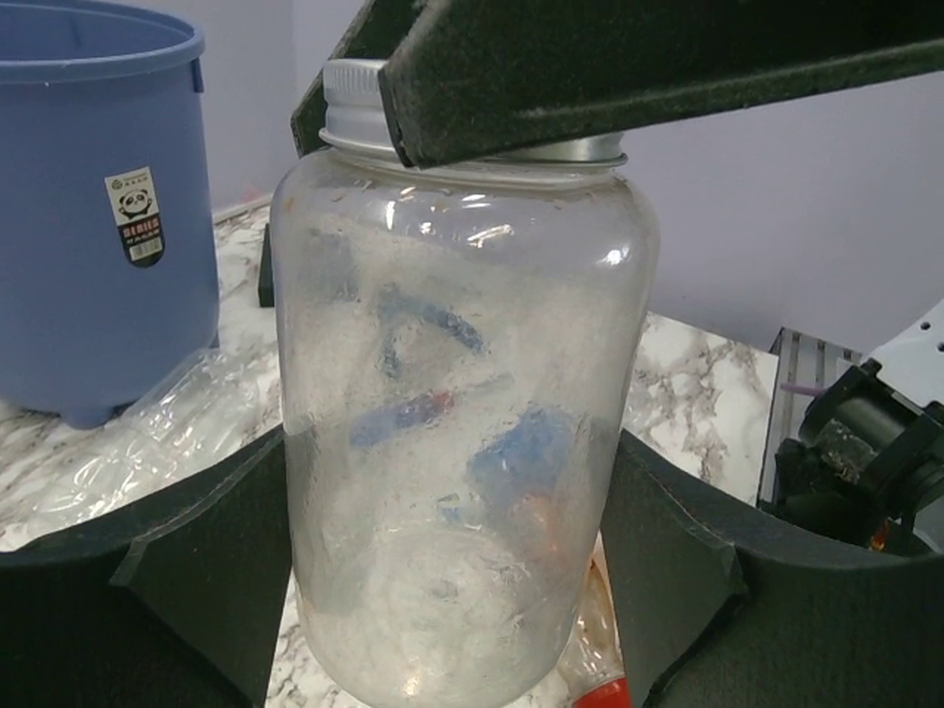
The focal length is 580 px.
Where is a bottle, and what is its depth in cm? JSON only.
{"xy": [460, 303], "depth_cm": 8.8}
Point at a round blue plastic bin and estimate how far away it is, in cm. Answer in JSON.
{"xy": [109, 291], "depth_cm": 40.8}
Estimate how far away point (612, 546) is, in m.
0.124
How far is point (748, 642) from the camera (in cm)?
6.4
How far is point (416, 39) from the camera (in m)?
0.067
